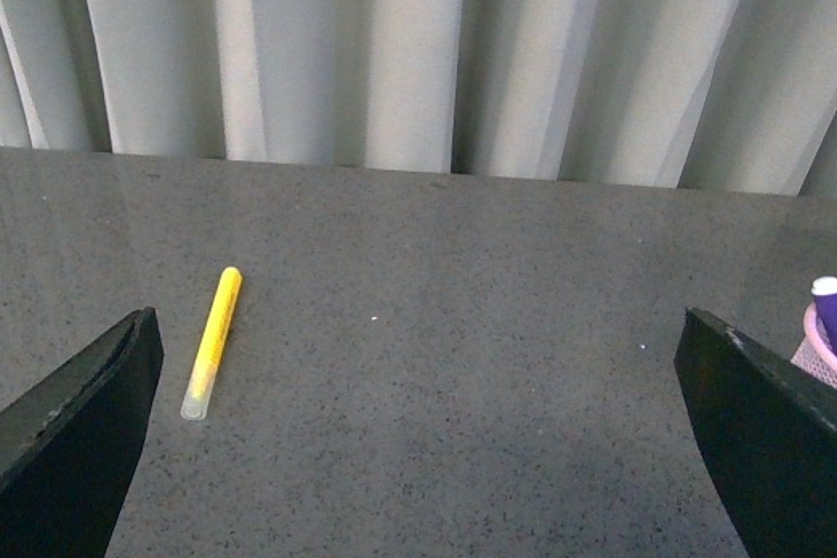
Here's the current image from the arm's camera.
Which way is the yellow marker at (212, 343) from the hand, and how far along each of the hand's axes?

Head 104 mm to the left, 229 mm down and 247 mm forward.

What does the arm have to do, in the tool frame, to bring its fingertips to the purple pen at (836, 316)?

In the tool frame, the offset from the fingertips to the purple pen at (836, 316) is 250 mm to the right, 155 mm down and 186 mm forward.

